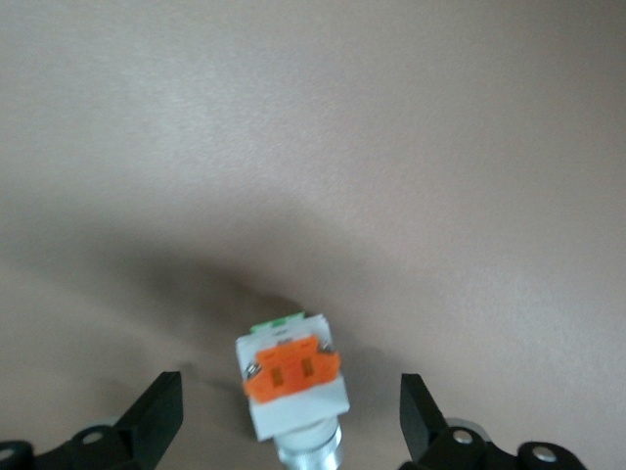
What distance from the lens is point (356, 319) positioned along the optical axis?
177 millimetres

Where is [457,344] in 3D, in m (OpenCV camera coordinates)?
(0.071, 0.053, 0.191)

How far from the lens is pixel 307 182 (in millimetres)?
163

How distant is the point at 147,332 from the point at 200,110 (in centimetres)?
9.4

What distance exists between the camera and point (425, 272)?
0.18 m

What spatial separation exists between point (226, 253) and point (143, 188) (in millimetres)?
42

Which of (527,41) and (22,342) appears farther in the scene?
(527,41)

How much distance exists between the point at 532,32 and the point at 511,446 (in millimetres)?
214

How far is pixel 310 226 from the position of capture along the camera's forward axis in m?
0.17

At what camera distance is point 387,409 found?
18.8 centimetres

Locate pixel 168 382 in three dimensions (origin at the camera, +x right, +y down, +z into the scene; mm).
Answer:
(-54, 53, 139)

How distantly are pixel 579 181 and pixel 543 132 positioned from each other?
3.4 cm

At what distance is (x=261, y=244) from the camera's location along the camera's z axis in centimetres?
16.3

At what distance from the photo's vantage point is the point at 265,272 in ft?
0.54

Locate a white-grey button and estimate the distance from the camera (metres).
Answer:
[293,388], 0.144 metres

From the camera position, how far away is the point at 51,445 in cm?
15.7

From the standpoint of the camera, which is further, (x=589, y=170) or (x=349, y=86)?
(x=589, y=170)

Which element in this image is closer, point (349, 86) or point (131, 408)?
point (131, 408)
